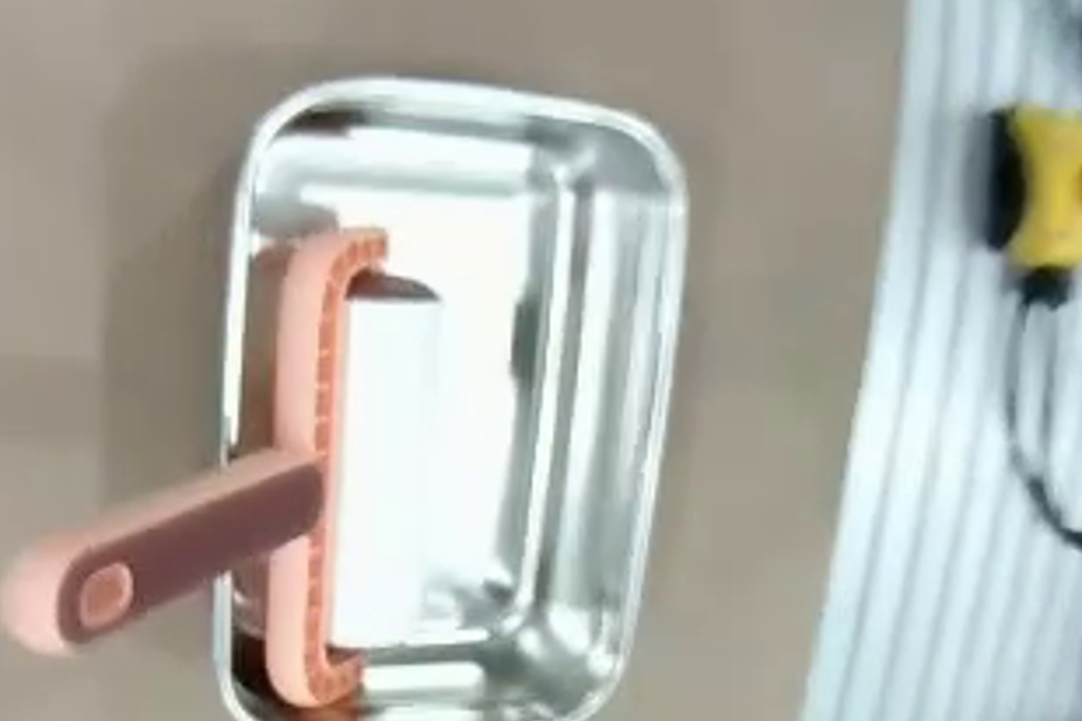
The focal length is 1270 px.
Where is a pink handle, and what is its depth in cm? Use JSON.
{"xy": [96, 579], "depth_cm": 24.5}
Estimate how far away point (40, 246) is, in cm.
35.0
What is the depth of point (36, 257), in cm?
35.1
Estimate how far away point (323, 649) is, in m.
0.35
